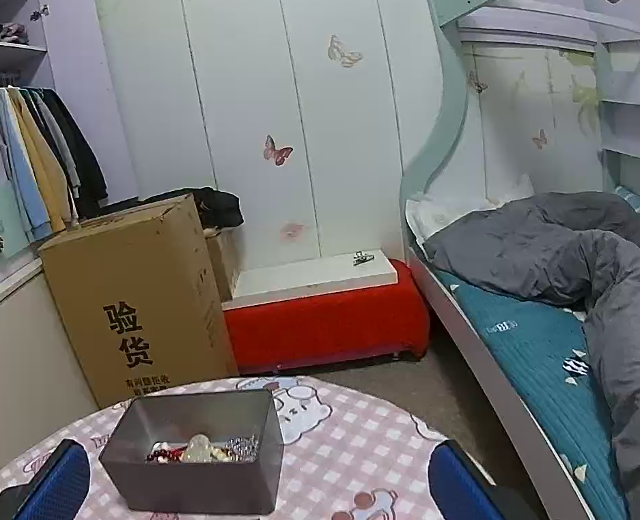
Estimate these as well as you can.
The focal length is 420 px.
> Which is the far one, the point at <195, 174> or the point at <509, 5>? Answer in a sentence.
Measured from the camera, the farther of the point at <195, 174> and the point at <509, 5> is the point at <195, 174>.
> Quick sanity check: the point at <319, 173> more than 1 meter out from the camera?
Yep
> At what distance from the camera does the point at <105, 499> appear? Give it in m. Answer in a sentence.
The distance from the camera to the point at <105, 499> is 0.32 meters.
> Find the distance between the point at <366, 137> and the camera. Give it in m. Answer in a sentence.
The distance from the camera to the point at <366, 137> is 1.73 meters.
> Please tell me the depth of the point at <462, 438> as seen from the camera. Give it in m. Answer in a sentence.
The point at <462, 438> lies at roughly 1.23 meters from the camera.
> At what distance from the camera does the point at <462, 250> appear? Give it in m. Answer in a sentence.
The point at <462, 250> lies at roughly 1.42 meters from the camera.
